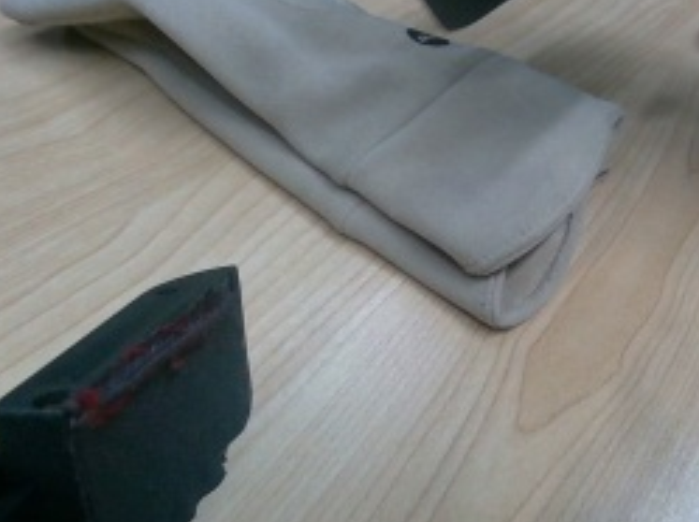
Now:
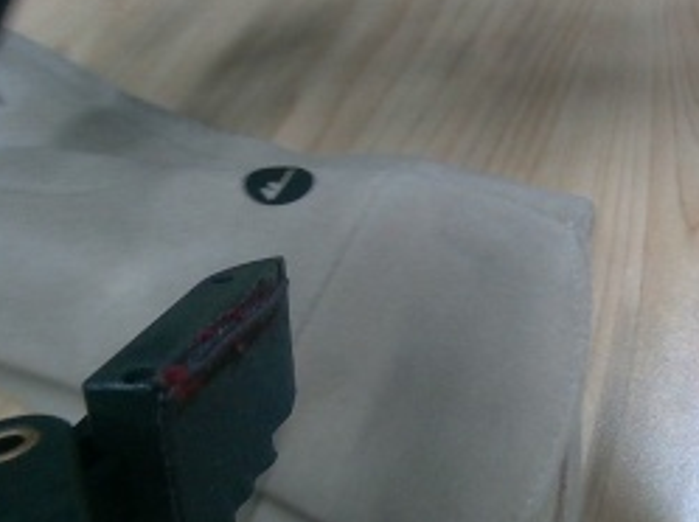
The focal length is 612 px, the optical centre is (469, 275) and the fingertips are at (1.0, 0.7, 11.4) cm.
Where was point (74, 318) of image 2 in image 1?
[282, 70]
